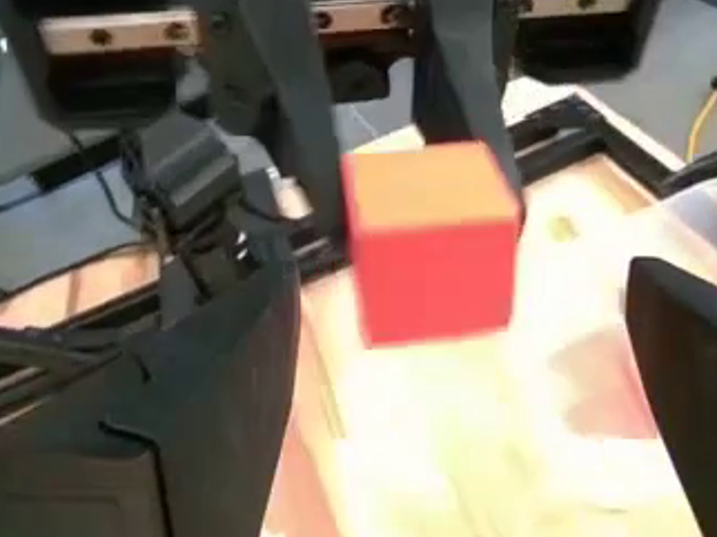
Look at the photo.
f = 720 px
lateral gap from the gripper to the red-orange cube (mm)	left by 5
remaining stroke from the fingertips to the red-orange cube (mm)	29
